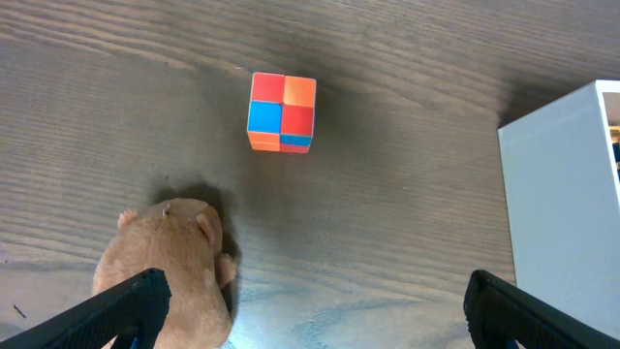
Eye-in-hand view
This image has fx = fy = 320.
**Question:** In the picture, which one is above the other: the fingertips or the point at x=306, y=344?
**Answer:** In the picture, the fingertips are above the point at x=306, y=344.

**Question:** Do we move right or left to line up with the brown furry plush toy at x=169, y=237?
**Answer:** Left, I think.

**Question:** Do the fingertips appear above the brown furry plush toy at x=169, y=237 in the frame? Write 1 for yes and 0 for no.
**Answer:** 0.

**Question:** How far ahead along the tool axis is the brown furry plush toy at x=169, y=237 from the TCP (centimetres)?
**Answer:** 8.4 cm more.

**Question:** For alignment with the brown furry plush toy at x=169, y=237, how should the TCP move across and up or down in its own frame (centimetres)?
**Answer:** It's 8.7 cm left and 4.6 cm down.

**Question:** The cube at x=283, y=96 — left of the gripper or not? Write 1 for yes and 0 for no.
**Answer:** 1

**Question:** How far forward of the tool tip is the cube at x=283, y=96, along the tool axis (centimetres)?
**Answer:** 17.3 cm more.

